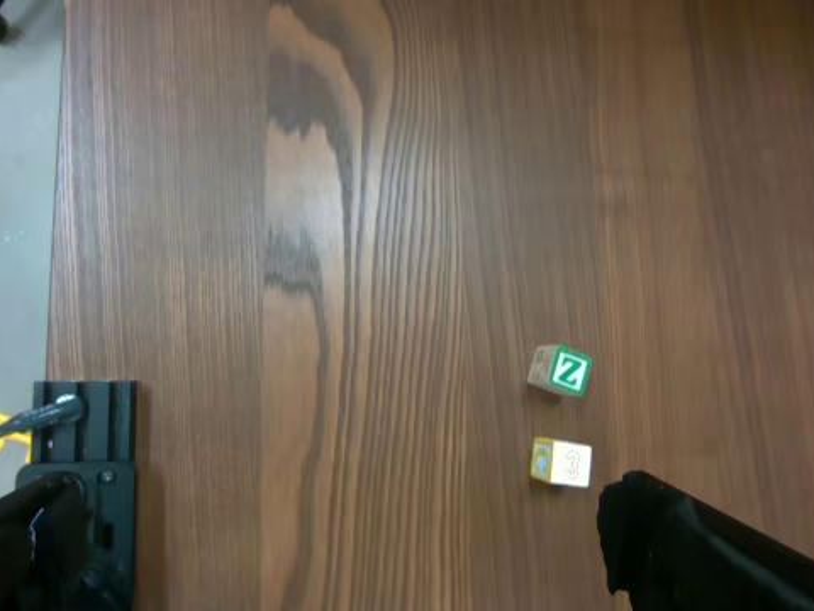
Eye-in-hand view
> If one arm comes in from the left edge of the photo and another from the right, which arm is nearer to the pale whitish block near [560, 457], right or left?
right
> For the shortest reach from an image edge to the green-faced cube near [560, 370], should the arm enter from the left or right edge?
right
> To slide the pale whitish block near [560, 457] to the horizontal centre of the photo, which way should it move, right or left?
left
